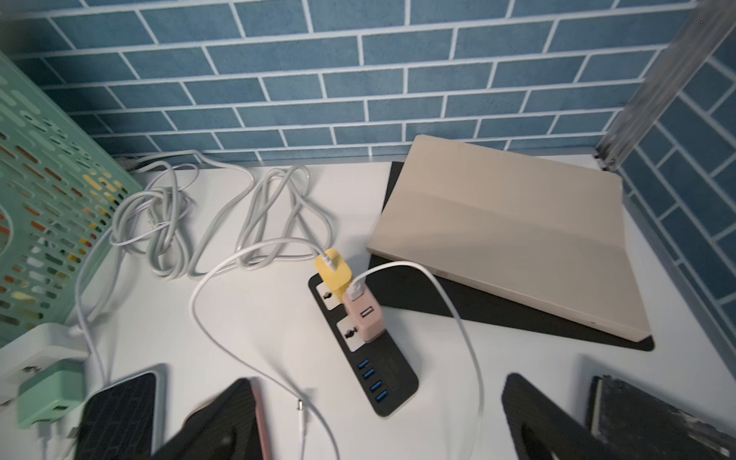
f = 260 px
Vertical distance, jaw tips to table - 20 cm
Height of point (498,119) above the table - 6 cm
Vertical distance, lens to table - 31 cm
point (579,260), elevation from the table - 3 cm
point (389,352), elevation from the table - 3 cm
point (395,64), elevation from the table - 14 cm
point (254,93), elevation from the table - 10 cm
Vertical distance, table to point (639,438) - 2 cm
